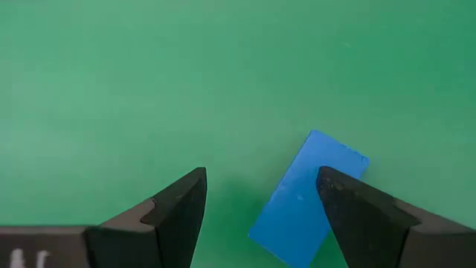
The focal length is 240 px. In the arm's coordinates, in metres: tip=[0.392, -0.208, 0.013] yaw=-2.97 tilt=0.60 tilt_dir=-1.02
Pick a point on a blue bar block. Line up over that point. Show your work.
Blue bar block: at (309, 197)
Where the gripper would land: (267, 177)
Offset right in the image ≈ 0.020 m
Offset up in the image ≈ -0.009 m
Image right, in the arm's axes = (cos(yaw), sin(yaw)) = (cos(-2.97), sin(-2.97)) = (-0.985, -0.171)
Image up, in the arm's axes = (-sin(yaw), cos(yaw)) = (0.171, -0.985)
Move = offset right * image right + offset up * image up = 0.020 * (-0.985, -0.171) + (-0.009) * (0.171, -0.985) = (-0.021, 0.005) m
New position = tip + move = (0.392, -0.208) + (-0.021, 0.005) = (0.371, -0.203) m
Length of the move = sqrt((-0.021)^2 + 0.005^2) = 0.022 m
Lined up to begin with (within 0.02 m)? 0.022 >= 0.02, so no
